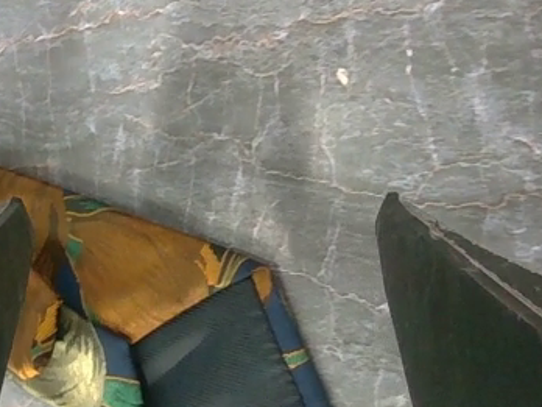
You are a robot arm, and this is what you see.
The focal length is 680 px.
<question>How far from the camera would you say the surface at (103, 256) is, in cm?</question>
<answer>22.9 cm</answer>
